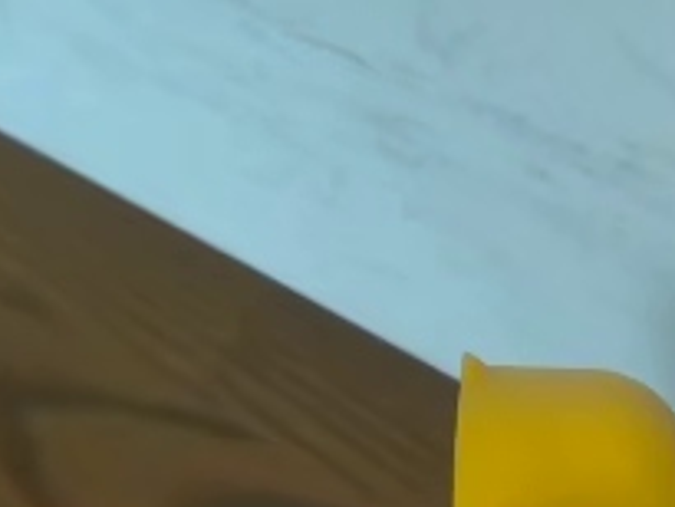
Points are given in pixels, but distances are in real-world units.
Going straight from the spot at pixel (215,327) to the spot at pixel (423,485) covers 4.3 in.
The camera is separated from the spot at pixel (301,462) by 16.0 in.
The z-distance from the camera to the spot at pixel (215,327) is 17.6 in.
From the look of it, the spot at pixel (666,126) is 11.6 in from the camera.
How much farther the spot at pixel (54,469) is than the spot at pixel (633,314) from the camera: 2.2 in.
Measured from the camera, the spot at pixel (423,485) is 15.8 in away.
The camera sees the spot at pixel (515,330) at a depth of 15.4 in.
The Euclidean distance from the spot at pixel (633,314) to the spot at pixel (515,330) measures 2.1 in.
